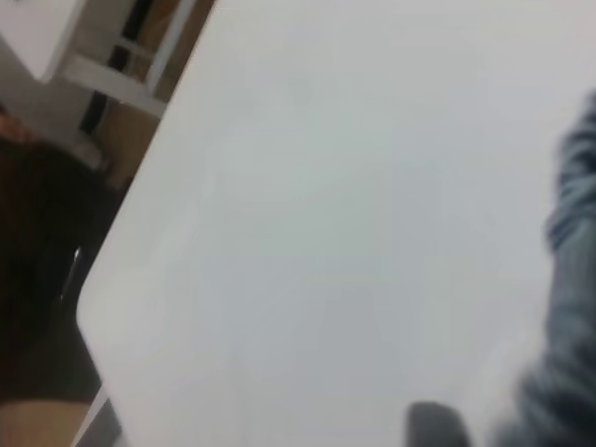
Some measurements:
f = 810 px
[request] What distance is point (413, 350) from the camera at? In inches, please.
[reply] 13.8 inches.
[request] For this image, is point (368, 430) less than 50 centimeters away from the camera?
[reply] Yes.
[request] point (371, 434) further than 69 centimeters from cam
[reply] No.
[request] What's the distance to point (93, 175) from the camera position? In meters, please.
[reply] 1.781 meters.
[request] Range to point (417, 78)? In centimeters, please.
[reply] 40.4 centimeters.
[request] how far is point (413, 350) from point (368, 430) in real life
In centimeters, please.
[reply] 4.2 centimeters.
